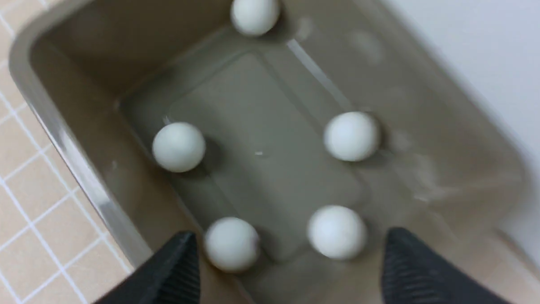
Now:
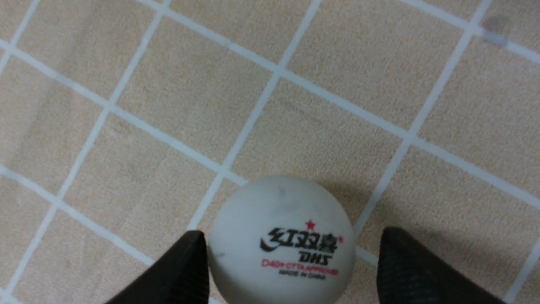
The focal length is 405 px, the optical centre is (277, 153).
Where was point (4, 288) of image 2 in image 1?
out of view
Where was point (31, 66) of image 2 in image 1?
out of view
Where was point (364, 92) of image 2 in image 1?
out of view
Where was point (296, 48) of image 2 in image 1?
out of view
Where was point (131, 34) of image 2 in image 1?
out of view
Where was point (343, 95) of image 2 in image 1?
out of view
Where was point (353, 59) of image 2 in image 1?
out of view
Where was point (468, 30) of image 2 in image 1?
out of view
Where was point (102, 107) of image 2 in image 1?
out of view
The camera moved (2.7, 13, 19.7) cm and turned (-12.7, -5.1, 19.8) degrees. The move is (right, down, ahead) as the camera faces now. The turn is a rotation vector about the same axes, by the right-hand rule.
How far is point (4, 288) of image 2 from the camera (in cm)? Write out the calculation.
Match in image 1: out of view, so can't triangulate
Depth ≈ 14.7 cm
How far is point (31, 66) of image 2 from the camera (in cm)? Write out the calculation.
Match in image 1: out of view, so can't triangulate
Depth ≈ 15.2 cm
